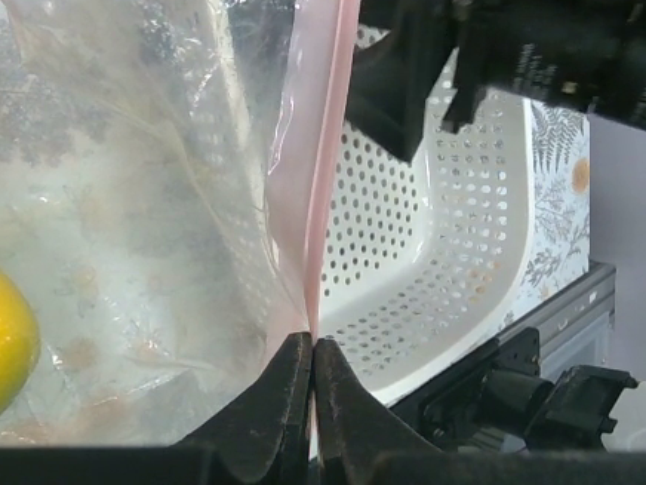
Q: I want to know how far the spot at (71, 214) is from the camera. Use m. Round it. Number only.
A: 0.30
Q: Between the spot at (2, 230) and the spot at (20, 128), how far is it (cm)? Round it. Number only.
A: 5
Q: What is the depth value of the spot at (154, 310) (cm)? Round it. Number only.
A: 34
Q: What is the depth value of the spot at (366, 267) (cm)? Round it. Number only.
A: 45
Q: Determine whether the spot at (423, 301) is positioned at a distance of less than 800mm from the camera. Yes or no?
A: Yes.
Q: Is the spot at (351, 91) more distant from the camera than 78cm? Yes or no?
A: No.
